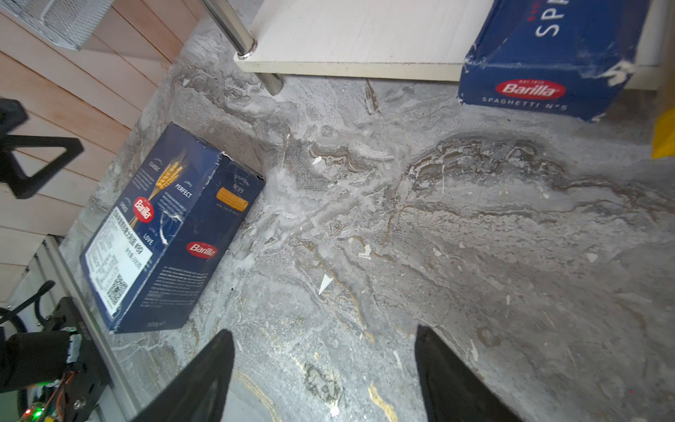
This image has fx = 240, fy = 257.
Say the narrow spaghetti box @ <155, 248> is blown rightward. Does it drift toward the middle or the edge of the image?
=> The middle.
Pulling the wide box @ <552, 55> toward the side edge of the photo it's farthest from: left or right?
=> Left.
